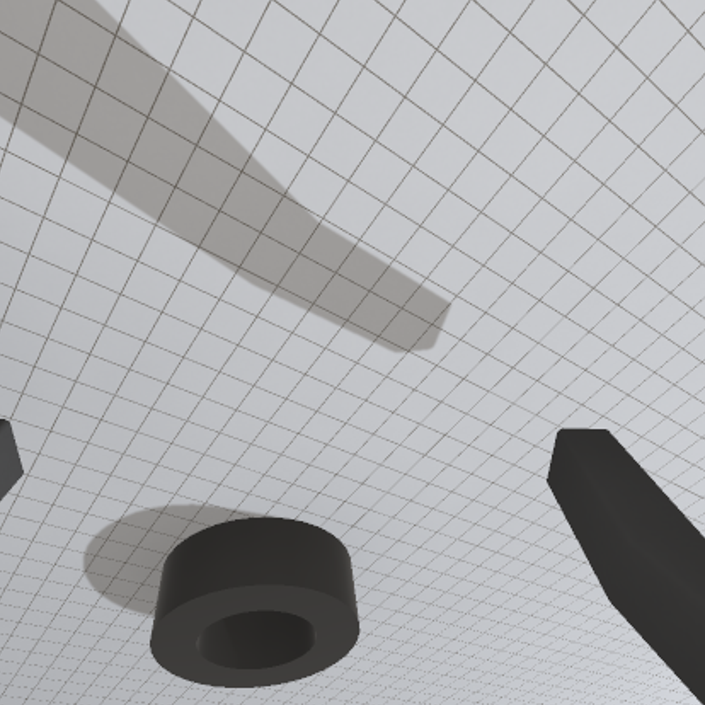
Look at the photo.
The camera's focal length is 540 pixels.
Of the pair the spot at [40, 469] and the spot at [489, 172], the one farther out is the spot at [40, 469].
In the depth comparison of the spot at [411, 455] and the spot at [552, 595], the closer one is the spot at [411, 455].
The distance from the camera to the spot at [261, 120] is 84 millimetres.
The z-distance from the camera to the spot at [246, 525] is 144 millimetres.
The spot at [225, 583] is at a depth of 132 millimetres.
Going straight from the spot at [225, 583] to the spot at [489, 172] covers 110 millimetres.
